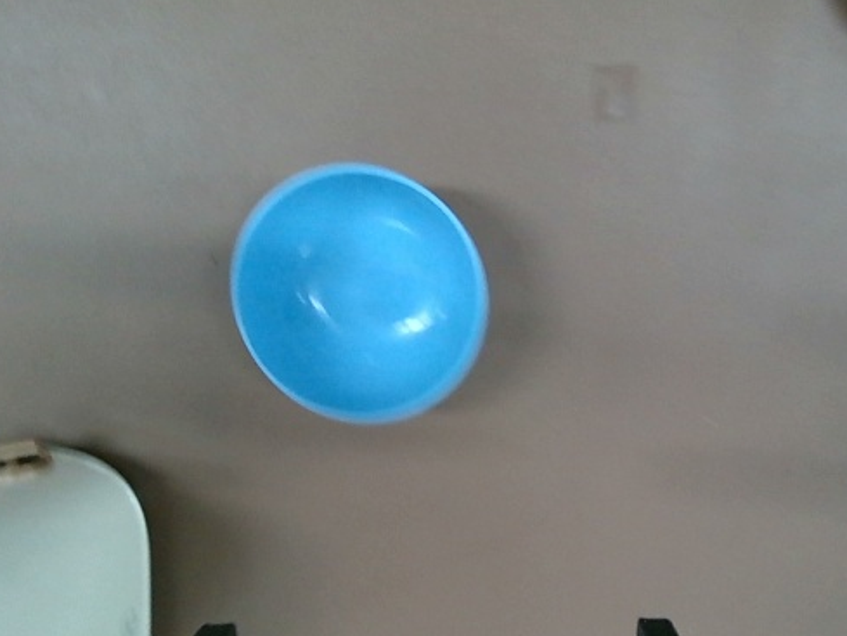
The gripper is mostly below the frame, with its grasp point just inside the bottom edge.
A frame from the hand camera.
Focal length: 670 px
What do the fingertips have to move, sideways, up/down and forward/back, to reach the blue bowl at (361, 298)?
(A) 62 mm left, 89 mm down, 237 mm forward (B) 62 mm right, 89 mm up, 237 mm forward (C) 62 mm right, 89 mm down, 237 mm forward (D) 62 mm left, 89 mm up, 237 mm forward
D
